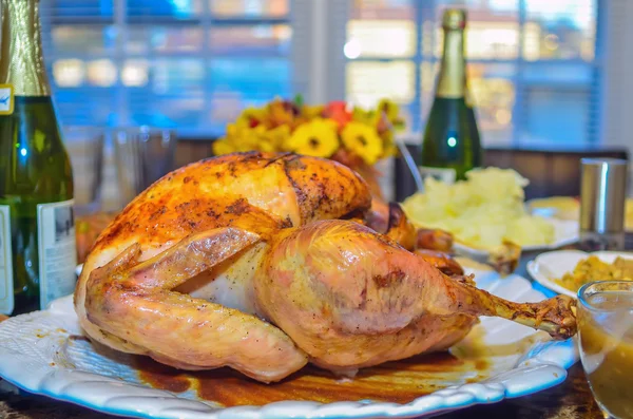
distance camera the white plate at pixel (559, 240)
129.6 centimetres

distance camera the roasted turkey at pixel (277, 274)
87.6 centimetres

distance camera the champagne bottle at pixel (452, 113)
156.6 centimetres

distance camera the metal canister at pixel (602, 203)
123.3 centimetres

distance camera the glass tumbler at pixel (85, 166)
152.3 centimetres

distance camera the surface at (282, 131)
136.5 centimetres

